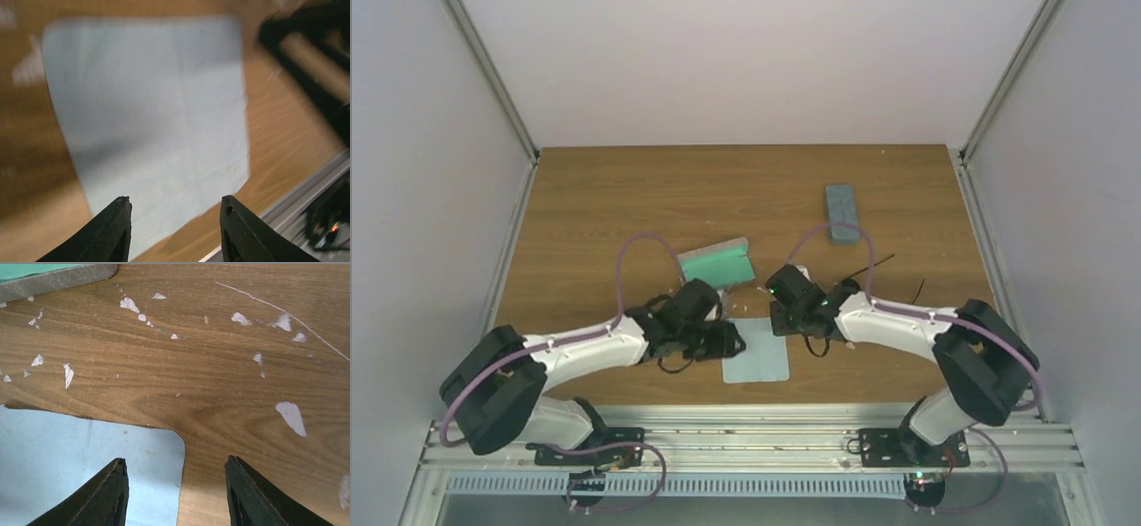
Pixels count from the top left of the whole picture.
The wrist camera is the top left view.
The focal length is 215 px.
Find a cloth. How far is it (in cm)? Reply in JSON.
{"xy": [148, 108], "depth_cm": 12.8}
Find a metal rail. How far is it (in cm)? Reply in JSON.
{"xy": [306, 180], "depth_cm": 28.7}
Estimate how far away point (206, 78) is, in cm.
15.0
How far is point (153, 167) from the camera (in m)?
0.137
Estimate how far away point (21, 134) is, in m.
0.094
